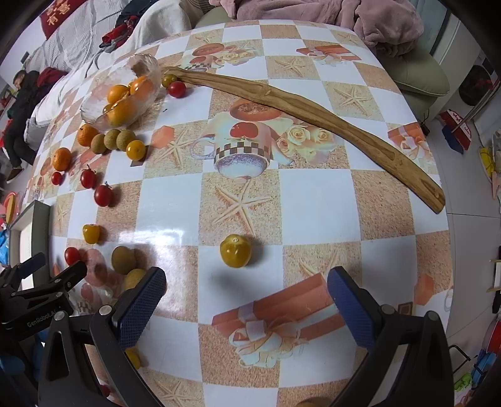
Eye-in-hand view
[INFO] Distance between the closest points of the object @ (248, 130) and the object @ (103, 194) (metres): 0.134
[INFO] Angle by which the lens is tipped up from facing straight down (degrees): 18
